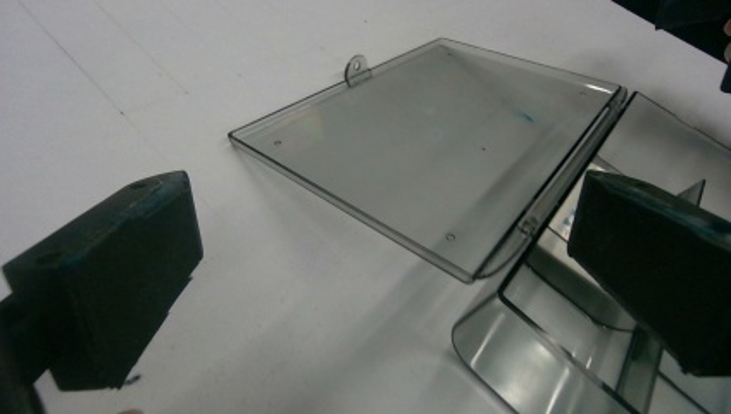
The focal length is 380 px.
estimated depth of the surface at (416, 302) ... 15 cm.
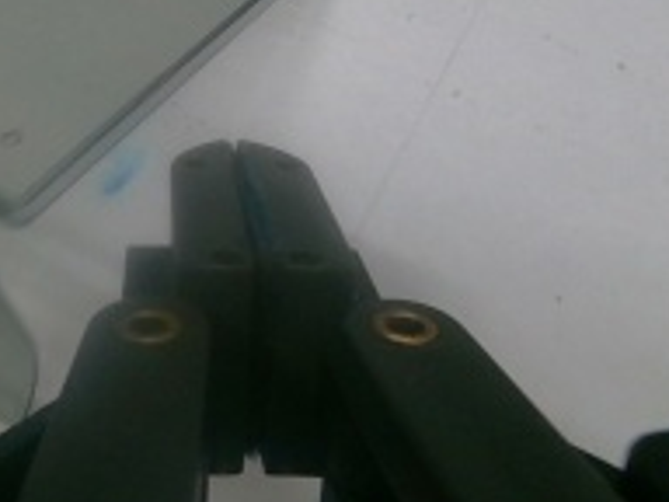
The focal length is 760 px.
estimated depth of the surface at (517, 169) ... 15 cm.
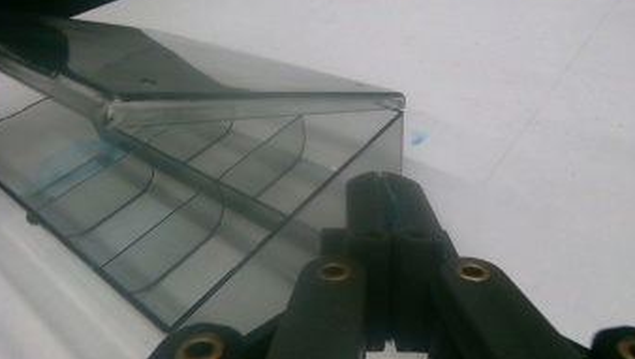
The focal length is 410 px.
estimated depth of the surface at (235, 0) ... 46 cm.
